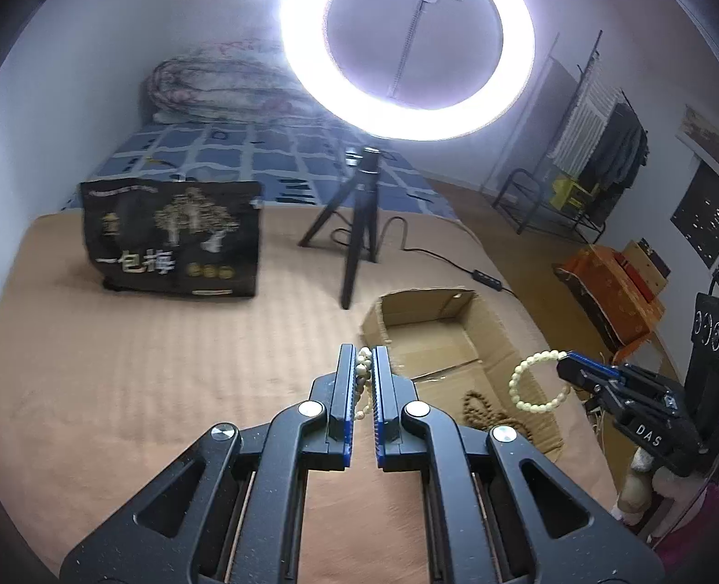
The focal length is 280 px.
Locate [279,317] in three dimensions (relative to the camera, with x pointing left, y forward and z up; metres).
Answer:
(0.097, 0.332, -0.031)

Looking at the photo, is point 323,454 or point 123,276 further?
point 123,276

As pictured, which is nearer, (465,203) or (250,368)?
(250,368)

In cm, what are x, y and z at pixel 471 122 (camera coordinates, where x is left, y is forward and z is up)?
(-12.3, 25.3, 18.6)

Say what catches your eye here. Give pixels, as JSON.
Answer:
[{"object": "brown bead string", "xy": [485, 411]}, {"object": "small-bead pearl necklace", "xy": [362, 387]}, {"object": "bracelet", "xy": [536, 383]}]

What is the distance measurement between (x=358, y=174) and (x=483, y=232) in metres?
1.384

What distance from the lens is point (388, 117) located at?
25.2 centimetres

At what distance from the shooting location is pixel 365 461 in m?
0.242

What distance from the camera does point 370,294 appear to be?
1.329 ft

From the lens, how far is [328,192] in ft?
1.973

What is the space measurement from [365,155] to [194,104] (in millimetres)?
837

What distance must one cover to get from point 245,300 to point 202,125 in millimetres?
795

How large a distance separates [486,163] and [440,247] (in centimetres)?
171.4

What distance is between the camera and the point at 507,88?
0.217 meters

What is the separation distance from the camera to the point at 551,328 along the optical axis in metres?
1.062

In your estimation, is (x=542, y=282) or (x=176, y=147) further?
(x=542, y=282)

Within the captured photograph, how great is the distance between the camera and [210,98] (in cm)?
68.8

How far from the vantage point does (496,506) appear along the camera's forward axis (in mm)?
48
